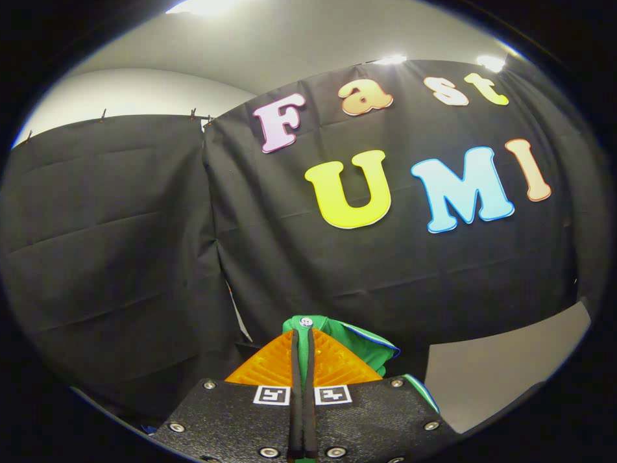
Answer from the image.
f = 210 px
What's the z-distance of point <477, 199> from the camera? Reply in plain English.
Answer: Looking through the camera, point <477, 199> is about 57.5 cm away.
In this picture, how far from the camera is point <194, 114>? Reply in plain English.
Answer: The estimated depth of point <194, 114> from the camera is 106.5 cm.
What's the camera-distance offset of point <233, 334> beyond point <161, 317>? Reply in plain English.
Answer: Subtracting the depth of point <161, 317> from that of point <233, 334> gives 15.5 cm.
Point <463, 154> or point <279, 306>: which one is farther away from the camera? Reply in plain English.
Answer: Comparing point <279, 306> and point <463, 154>, the more distant object is point <279, 306>.
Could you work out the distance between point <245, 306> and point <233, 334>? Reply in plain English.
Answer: The 3D distance between point <245, 306> and point <233, 334> comes to 15.1 cm.
